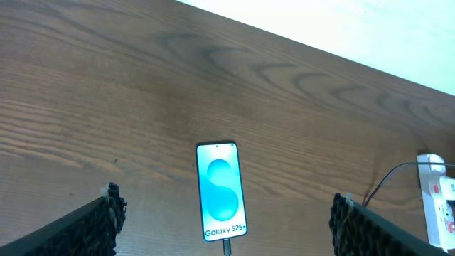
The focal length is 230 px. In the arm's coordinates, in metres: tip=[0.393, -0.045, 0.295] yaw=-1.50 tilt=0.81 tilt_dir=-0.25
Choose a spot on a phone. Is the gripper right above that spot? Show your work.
Phone: pixel (223, 213)
Where the gripper would land: (168, 202)
Offset right in the image ~ 0.089 m
Offset up in the image ~ -0.017 m
Image right, in the arm's axes = (cos(yaw), sin(yaw)) = (cos(-1.50), sin(-1.50)) = (0.071, -0.997)
Image up, in the arm's axes = (-sin(yaw), cos(yaw)) = (0.997, 0.071)
Move = offset right * image right + offset up * image up = 0.089 * (0.071, -0.997) + (-0.017) * (0.997, 0.071) = (-0.011, -0.090) m
Target = tip + move = (0.393, -0.045) + (-0.011, -0.090) = (0.382, -0.135) m
Distance to move = sqrt((-0.011)**2 + (-0.090)**2) = 0.091 m
Lined up (within 0.02 m)? 0.091 >= 0.02, so no
